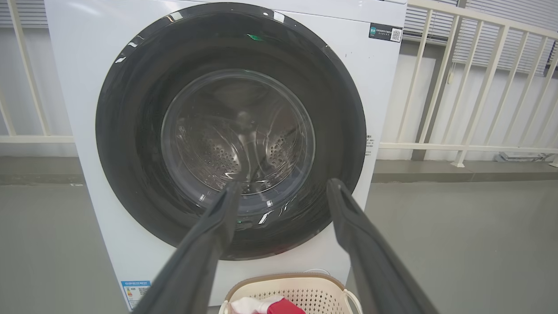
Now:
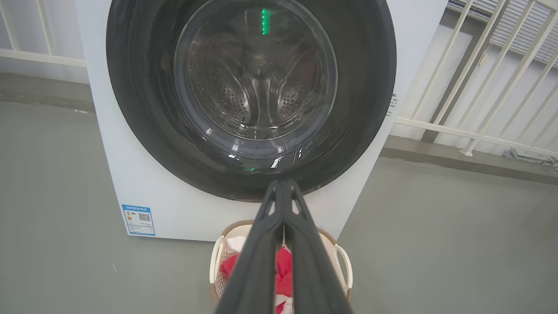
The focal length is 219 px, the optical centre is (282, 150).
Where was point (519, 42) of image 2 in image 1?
[479, 57]
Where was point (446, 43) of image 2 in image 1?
[413, 69]
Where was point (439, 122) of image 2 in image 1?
[424, 140]
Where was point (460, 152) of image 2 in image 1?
[451, 164]
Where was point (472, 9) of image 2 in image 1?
[429, 36]
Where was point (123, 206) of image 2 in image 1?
[122, 283]
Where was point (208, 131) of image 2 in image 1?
[201, 197]
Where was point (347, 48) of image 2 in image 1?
[316, 105]
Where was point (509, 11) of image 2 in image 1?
[463, 33]
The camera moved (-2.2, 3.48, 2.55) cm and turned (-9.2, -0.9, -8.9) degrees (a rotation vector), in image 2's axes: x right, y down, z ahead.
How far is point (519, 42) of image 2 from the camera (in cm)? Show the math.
Match in image 1: (479, 57)
Lens distortion: too large to triangulate
Estimated depth ≈ 122.5 cm
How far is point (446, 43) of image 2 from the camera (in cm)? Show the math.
Match in image 1: (413, 69)
Lens distortion: too large to triangulate
Estimated depth ≈ 124.6 cm
